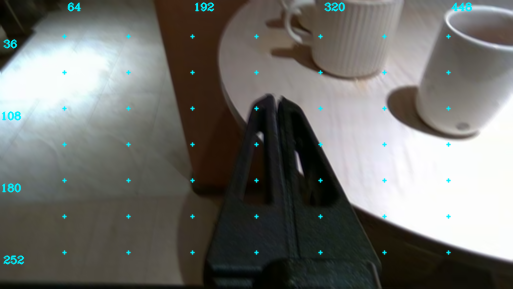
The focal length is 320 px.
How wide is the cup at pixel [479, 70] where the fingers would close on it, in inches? Something like 3.1in.
